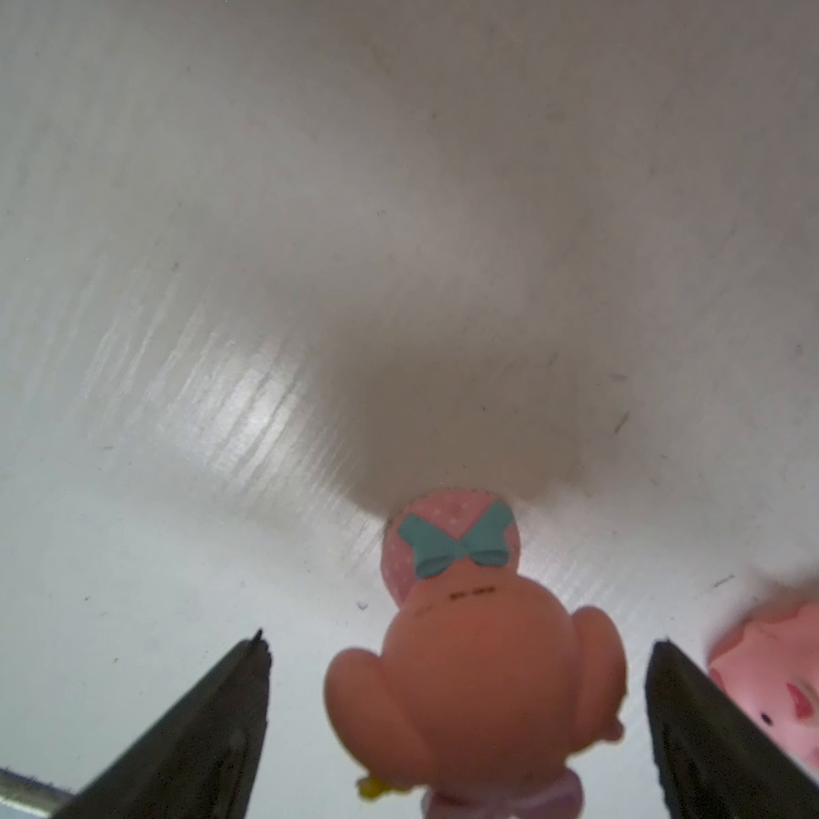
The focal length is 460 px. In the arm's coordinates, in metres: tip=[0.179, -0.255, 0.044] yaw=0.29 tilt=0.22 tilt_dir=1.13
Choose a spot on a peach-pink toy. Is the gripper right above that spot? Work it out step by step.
Peach-pink toy: pixel (477, 680)
Going straight down, the gripper lands at: (457, 666)
Gap right in the image ≈ 0.002 m
Gap up in the image ≈ 0.012 m, ignoring height (the point only appears below the landing spot because of the viewpoint)
Image right, in the arm's axes = (cos(yaw), sin(yaw)) = (cos(0.29), sin(0.29)) = (0.958, 0.286)
Image up, in the arm's axes = (-sin(yaw), cos(yaw)) = (-0.286, 0.958)
Move = gap right * image right + gap up * image up = 0.002 * (0.958, 0.286) + 0.012 * (-0.286, 0.958) = (-0.002, 0.012) m
Goal = tip + move = (0.179, -0.255) + (-0.002, 0.012) = (0.177, -0.243) m
Distance to move = sqrt((-0.002)^2 + 0.012^2) = 0.012 m
Lined up (within 0.02 m)? 0.012 < 0.02, so yes
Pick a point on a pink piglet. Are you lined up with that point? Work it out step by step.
Pink piglet: pixel (811, 680)
Going straight down, the gripper lands at: (457, 666)
Gap right in the image ≈ 0.097 m
Gap up in the image ≈ -0.026 m
Image right, in the arm's axes = (cos(yaw), sin(yaw)) = (cos(0.29), sin(0.29)) = (0.958, 0.286)
Image up, in the arm's axes = (-sin(yaw), cos(yaw)) = (-0.286, 0.958)
Move = gap right * image right + gap up * image up = 0.097 * (0.958, 0.286) + (-0.026) * (-0.286, 0.958) = (0.100, 0.003) m
Goal = tip + move = (0.179, -0.255) + (0.100, 0.003) = (0.279, -0.252) m
Distance to move = sqrt(0.100^2 + 0.003^2) = 0.100 m
Lined up (within 0.02 m)? 0.100 >= 0.02, so no
